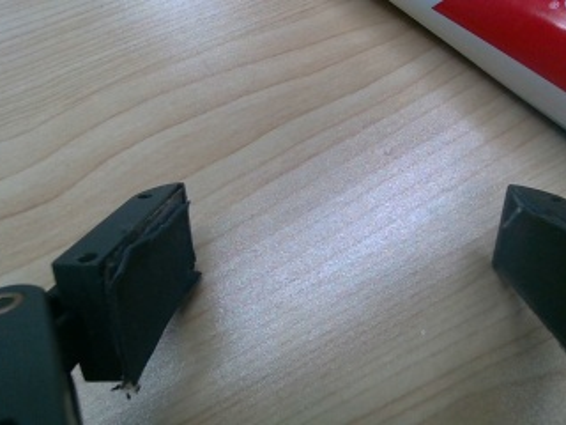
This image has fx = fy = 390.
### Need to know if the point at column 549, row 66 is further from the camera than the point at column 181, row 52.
Nope

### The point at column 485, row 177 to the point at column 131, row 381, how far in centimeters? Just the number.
10.4

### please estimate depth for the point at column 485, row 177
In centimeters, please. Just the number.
11.0

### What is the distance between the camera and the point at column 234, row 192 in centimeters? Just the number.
11.4

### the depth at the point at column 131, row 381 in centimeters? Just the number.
7.1

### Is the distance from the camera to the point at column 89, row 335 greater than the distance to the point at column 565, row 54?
Nope

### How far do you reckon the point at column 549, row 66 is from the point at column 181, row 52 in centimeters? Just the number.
11.7

